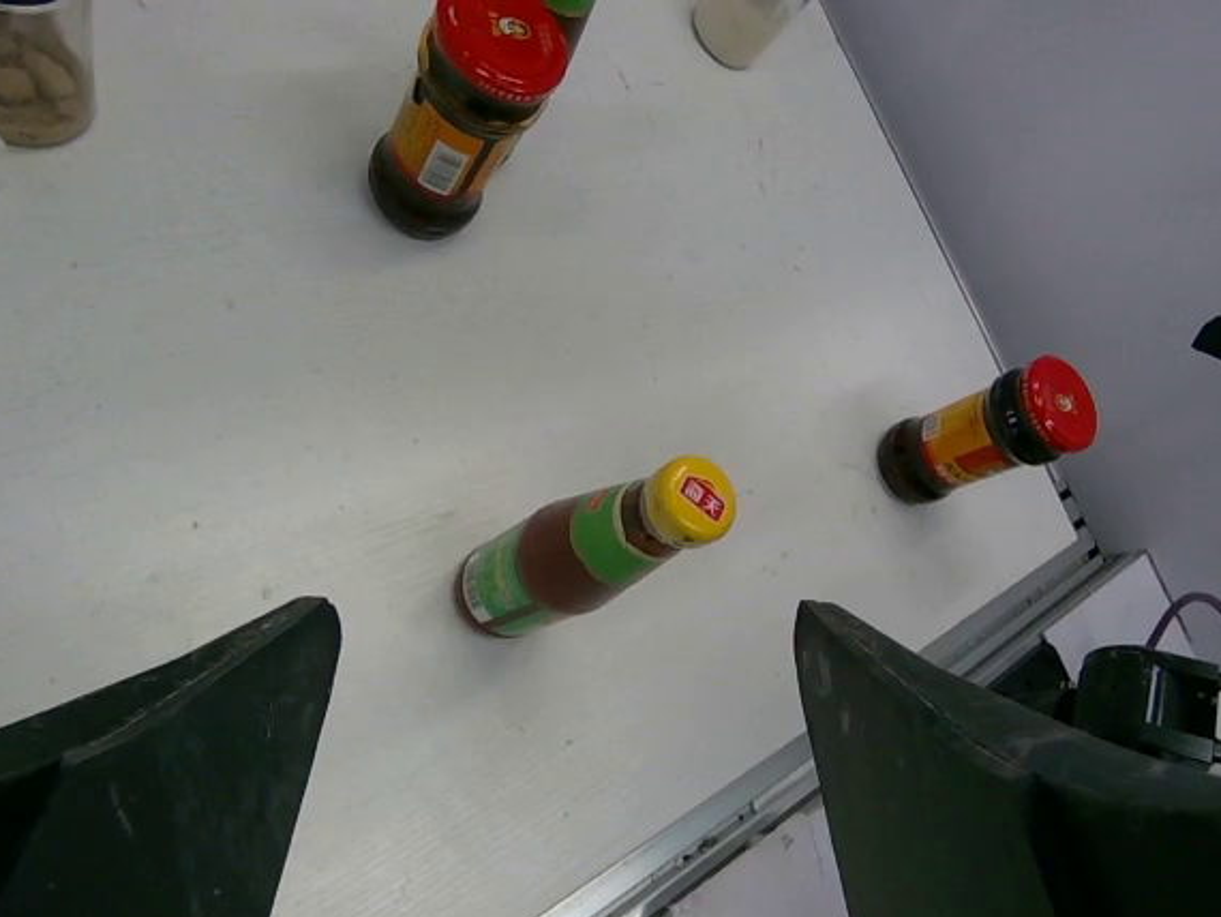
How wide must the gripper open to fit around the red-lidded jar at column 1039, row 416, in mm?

Around 55 millimeters across.

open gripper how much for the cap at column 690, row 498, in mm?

35 millimeters

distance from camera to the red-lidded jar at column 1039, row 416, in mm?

I'd say 530 millimeters.

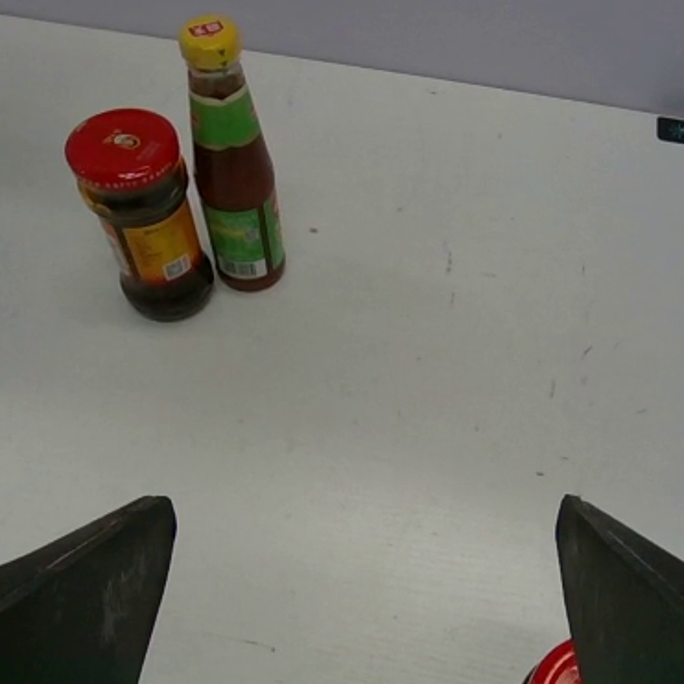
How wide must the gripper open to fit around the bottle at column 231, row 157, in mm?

Around 45 millimeters across.

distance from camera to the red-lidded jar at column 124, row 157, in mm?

I'd say 419 millimeters.

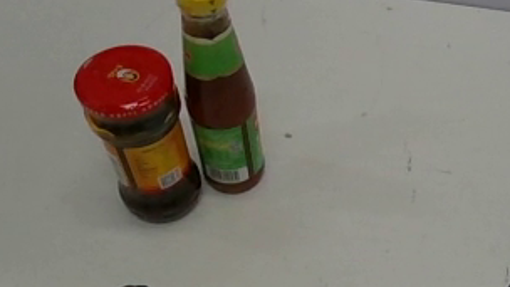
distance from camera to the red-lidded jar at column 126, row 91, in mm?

I'd say 434 millimeters.

